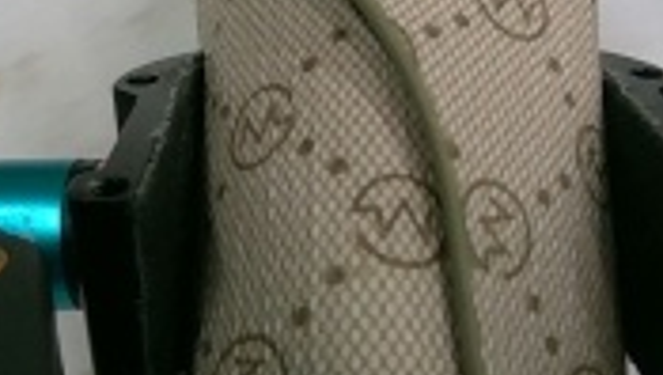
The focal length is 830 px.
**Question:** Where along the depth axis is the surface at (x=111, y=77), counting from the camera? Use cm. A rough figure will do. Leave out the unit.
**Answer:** 16

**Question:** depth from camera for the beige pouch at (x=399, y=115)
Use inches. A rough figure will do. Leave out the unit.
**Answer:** 3

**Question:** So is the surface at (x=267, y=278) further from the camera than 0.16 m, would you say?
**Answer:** No.

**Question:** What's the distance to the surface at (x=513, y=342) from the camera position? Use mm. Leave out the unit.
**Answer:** 78

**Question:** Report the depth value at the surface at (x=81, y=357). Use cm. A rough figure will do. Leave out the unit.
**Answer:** 13

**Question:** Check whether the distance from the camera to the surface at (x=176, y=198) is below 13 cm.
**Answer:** Yes.

